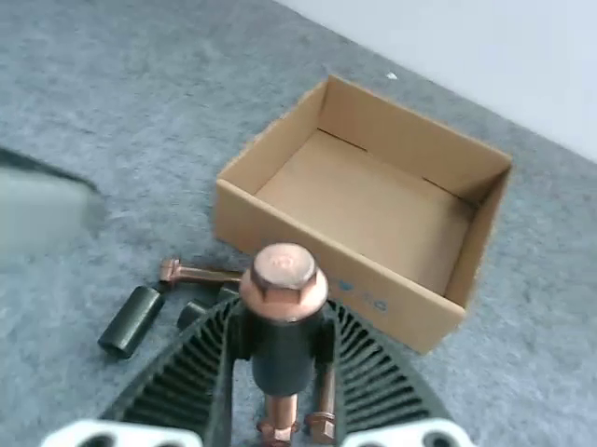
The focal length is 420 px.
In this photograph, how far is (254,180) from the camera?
289mm

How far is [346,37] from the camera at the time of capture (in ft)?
1.615

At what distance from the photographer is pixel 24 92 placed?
0.328m

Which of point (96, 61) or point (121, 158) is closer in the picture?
point (121, 158)

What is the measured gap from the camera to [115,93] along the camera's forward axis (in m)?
0.348

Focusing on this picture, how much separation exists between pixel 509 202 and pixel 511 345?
13.8cm

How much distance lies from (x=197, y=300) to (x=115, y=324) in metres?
0.042

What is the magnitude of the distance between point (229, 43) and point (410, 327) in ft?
1.124

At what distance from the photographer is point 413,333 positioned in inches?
9.43

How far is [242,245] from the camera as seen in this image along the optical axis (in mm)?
265

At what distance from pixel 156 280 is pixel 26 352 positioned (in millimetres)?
71

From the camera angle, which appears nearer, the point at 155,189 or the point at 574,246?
the point at 155,189

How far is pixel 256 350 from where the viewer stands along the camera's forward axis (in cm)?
11.0

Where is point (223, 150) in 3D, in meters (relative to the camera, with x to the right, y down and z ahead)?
(-0.067, -0.058, 0.329)

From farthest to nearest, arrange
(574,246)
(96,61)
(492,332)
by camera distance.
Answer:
(96,61), (574,246), (492,332)

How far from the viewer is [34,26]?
38.7 cm

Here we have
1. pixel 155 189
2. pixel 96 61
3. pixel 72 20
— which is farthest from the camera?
pixel 72 20

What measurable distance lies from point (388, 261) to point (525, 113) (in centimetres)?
26.3

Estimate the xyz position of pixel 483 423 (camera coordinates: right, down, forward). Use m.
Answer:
(0.095, 0.109, 0.230)

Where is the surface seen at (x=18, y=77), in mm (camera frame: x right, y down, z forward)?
(-234, -118, 338)

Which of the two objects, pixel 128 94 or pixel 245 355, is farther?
pixel 128 94

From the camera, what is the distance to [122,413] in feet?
0.250

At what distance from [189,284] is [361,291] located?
0.332 feet
